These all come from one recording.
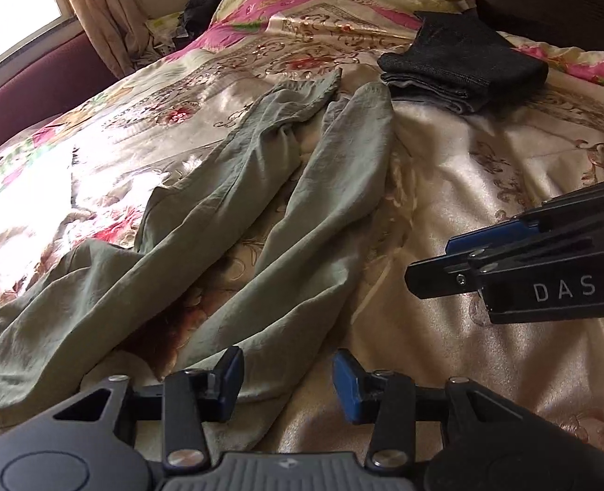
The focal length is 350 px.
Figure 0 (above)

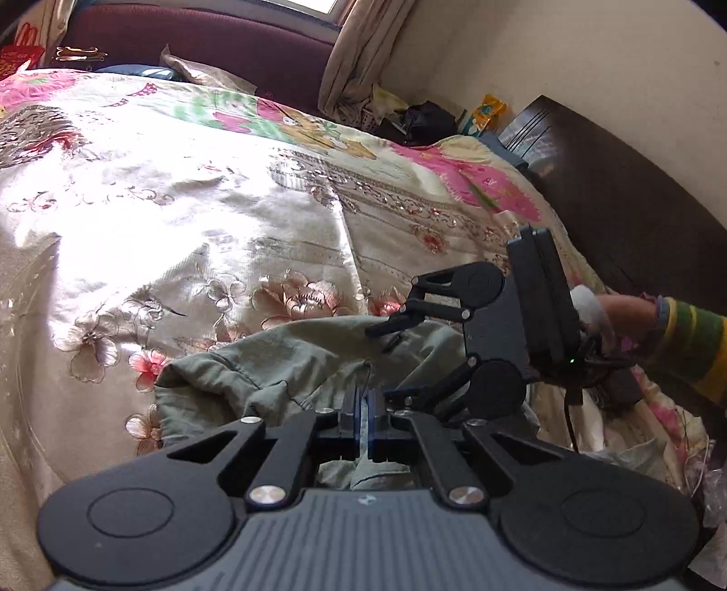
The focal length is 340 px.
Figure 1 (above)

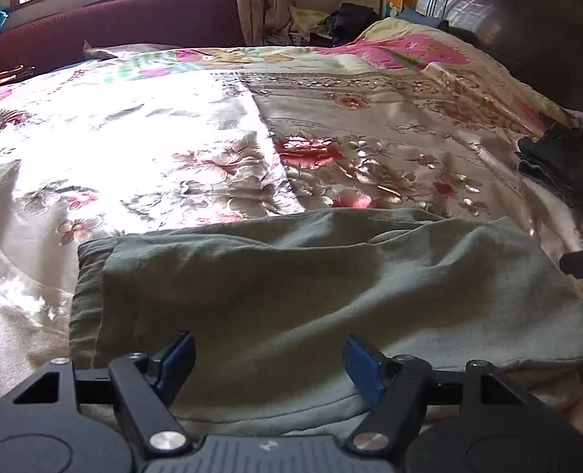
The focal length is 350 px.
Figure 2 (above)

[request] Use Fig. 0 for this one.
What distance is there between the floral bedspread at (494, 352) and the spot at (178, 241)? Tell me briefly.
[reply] 21.4 centimetres or so.
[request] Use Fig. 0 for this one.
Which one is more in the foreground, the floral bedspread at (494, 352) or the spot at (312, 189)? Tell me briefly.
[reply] The floral bedspread at (494, 352) is nearer the lens.
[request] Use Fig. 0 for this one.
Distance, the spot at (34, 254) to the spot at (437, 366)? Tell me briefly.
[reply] Somewhere around 44.3 centimetres.
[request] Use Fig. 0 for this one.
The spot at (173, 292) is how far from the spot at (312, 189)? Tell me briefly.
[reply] It comes to 13.5 centimetres.
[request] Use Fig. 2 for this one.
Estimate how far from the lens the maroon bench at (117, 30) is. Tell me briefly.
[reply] Estimated at 158.0 centimetres.
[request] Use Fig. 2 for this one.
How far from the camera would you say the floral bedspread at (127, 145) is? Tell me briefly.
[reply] Roughly 41.6 centimetres.
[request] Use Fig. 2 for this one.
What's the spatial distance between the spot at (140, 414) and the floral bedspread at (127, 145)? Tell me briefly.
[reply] Straight line: 43.1 centimetres.
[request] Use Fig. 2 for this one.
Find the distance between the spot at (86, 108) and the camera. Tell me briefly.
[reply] The depth is 54.2 centimetres.
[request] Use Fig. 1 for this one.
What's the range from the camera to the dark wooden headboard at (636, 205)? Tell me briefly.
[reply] Maybe 89.1 centimetres.
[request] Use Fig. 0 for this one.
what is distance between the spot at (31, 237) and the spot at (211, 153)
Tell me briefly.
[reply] Best guess: 27.8 centimetres.
